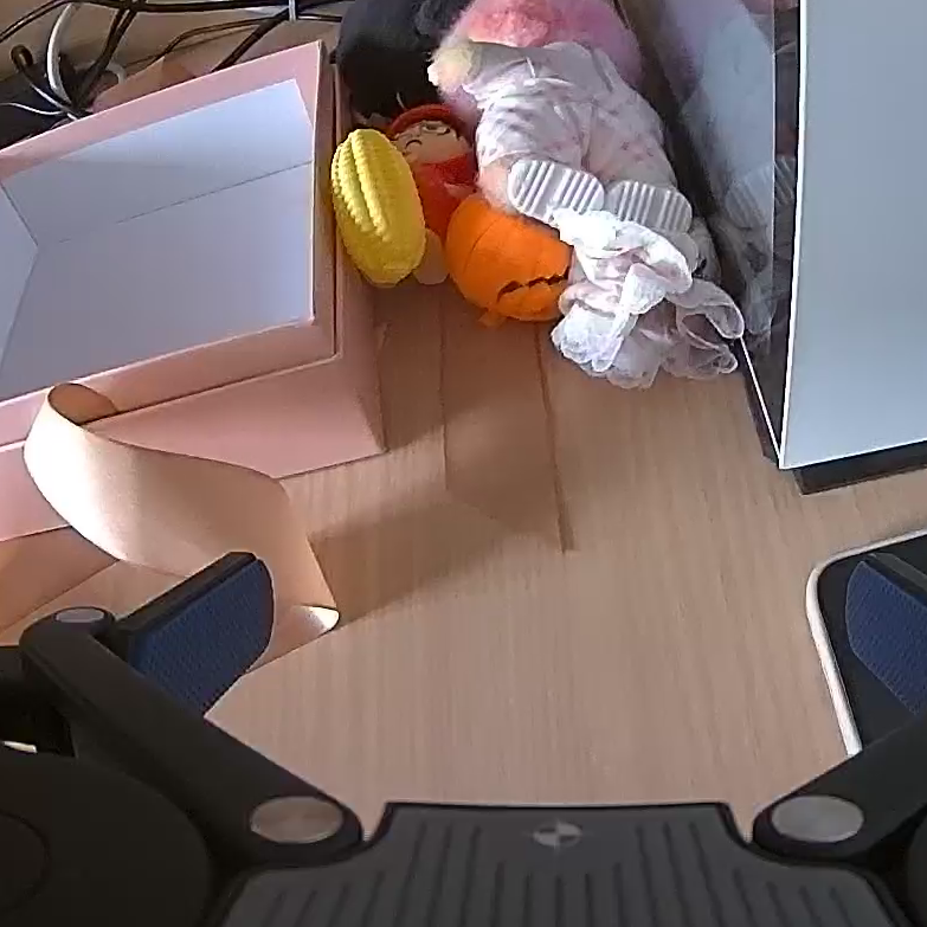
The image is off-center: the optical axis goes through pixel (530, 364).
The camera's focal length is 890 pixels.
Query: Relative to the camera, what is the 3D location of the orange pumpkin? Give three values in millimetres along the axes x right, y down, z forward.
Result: (-16, -32, 298)
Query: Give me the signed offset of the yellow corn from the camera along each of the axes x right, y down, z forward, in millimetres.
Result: (-60, -46, 287)
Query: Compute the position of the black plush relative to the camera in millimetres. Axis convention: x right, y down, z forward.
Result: (-82, -153, 393)
